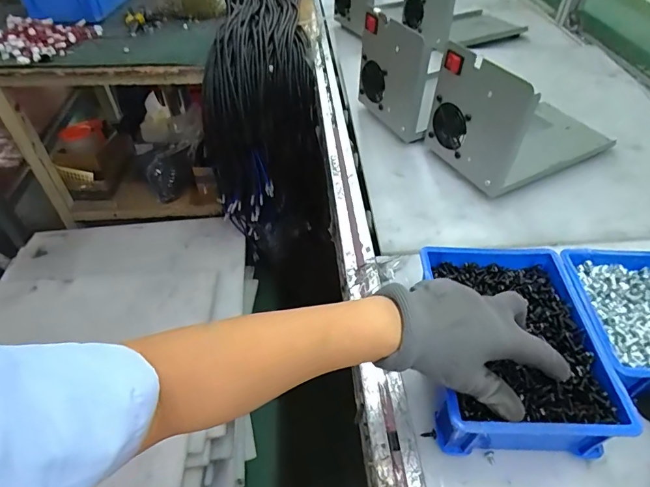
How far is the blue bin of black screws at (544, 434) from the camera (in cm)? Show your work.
Opposite edges: (435, 416), (641, 418)
True size: about 19.9 cm
Apparent size = sqrt((641 - 435)^2 + (418 - 416)^2) = 206 px
Focal length: about 420 px
Depth = focal length * true size / apparent size = 420 * 19.9 / 206 = 40.6 cm
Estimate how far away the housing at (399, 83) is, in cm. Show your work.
Opposite edges: (374, 8), (414, 141)
True size: about 22.4 cm
Apparent size = sqrt((414 - 374)^2 + (141 - 8)^2) = 139 px
Depth = focal length * true size / apparent size = 420 * 22.4 / 139 = 67.7 cm
